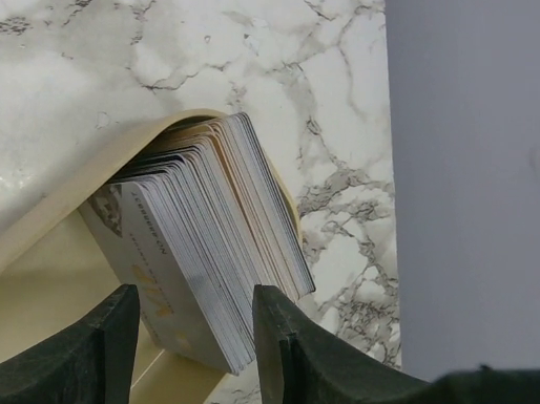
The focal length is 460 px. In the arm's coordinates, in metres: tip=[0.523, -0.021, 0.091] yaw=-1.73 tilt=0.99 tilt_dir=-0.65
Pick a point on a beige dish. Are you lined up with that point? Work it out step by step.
Beige dish: pixel (39, 276)
Going straight down, the gripper lands at: (148, 281)
Error right in the picture ≈ -0.033 m
Error up in the picture ≈ 0.001 m
Picture right, in the arm's axes = (cos(yaw), sin(yaw)) = (cos(-1.73), sin(-1.73)) = (-0.159, -0.987)
Picture up, in the arm's axes = (-sin(yaw), cos(yaw)) = (0.987, -0.159)
Move = error right × picture right + error up × picture up = -0.033 × (-0.159, -0.987) + 0.001 × (0.987, -0.159) = (0.006, 0.032) m
Target = tip + move = (0.523, -0.021) + (0.006, 0.032) = (0.529, 0.011) m
Distance to move = √(0.006² + 0.032²) = 0.033 m
Lined up (within 0.02 m)? 0.033 ≥ 0.02, so no
